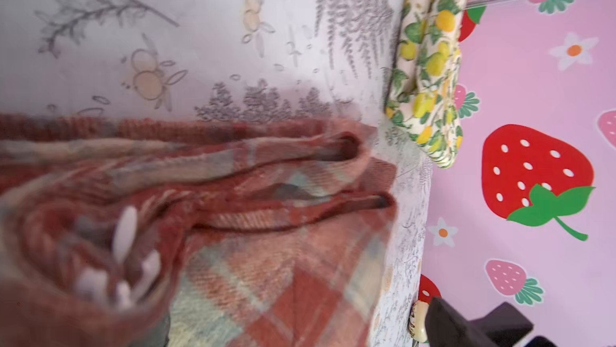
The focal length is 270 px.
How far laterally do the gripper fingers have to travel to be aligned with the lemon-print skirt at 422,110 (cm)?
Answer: 13 cm right
